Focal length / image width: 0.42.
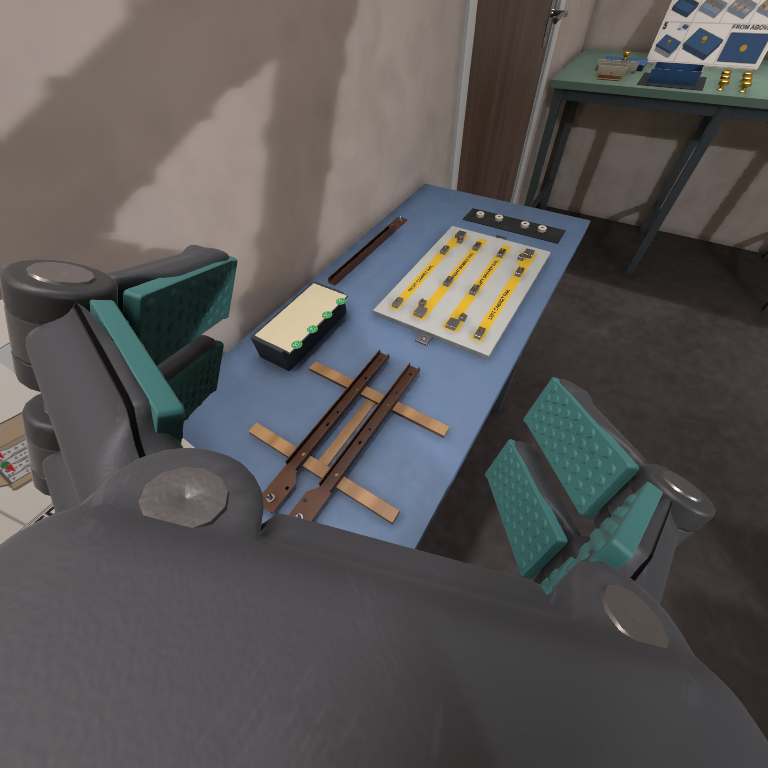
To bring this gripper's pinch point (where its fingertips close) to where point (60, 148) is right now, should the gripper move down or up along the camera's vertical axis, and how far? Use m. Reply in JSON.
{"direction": "up", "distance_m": 0.232}

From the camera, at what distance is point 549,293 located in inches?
26.88

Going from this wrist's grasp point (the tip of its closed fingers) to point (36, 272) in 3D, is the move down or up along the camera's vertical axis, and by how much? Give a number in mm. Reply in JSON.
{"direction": "up", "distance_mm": 19}

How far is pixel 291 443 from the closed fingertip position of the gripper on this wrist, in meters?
0.414

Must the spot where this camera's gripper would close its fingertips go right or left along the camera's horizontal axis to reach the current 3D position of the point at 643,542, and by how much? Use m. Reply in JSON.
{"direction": "right", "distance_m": 0.046}

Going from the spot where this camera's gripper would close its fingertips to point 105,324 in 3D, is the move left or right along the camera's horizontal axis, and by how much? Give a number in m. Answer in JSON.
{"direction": "left", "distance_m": 0.044}

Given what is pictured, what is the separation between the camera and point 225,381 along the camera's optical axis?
0.588 m

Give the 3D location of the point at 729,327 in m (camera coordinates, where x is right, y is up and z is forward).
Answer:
(1.650, 0.270, 1.679)

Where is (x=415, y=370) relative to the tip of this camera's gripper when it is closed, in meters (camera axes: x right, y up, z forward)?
(0.052, 0.021, 0.441)

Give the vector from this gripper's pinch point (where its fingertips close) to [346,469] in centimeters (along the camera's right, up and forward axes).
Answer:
(-4.8, -11.4, 33.6)

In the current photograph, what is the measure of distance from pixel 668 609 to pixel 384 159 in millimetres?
1448

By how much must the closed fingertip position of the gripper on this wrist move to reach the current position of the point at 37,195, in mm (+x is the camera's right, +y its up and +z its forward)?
(-340, 185, 217)

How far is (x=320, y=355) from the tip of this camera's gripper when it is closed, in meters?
0.499

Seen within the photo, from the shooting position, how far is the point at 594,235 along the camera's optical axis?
2.201m

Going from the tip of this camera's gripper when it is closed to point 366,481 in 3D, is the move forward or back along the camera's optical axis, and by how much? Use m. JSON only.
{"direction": "forward", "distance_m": 0.342}

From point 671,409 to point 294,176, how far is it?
5.317 ft

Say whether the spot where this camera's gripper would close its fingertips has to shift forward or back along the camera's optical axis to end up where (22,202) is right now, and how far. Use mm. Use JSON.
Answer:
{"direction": "forward", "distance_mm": 211}

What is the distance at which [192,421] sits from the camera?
543 millimetres

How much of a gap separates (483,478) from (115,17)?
4.381ft

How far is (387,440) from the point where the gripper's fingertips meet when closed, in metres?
0.386
